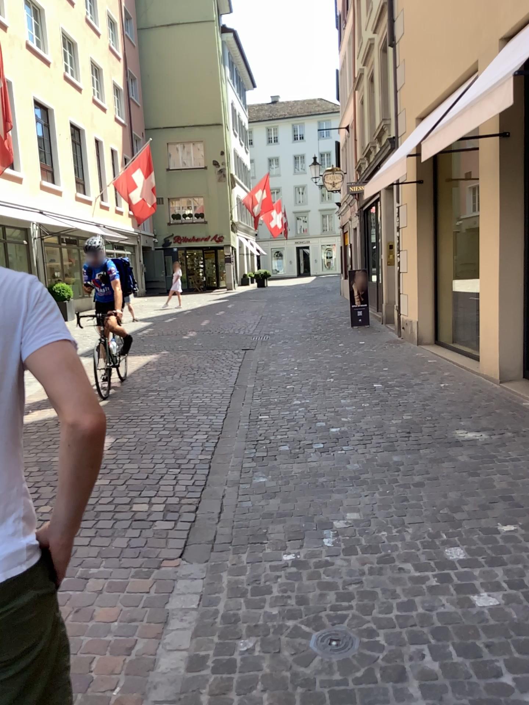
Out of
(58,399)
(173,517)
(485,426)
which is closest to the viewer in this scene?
(58,399)

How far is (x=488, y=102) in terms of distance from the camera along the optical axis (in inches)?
167

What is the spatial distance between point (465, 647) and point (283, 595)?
804 mm

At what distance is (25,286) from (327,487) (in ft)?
10.3

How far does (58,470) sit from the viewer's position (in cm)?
99

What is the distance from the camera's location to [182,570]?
2941mm

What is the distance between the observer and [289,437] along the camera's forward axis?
4922 millimetres

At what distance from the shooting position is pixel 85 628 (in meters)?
2.48

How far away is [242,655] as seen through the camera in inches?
89.4

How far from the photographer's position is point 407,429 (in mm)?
4934

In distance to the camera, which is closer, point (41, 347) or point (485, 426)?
point (41, 347)

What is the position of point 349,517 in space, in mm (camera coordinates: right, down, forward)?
(489, 971, 3395)

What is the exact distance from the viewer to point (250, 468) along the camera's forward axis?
4.31 metres

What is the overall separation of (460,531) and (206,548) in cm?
136

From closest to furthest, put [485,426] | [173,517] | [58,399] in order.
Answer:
[58,399], [173,517], [485,426]

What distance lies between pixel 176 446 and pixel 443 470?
2108mm

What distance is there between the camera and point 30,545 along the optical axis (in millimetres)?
1099

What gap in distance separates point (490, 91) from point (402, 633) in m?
3.62

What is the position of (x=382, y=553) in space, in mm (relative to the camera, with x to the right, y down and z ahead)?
(591, 1024, 2949)

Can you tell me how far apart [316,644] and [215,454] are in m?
2.42

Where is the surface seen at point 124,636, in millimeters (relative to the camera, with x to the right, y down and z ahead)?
(-587, 1186, 2428)

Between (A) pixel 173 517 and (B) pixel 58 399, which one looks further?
(A) pixel 173 517
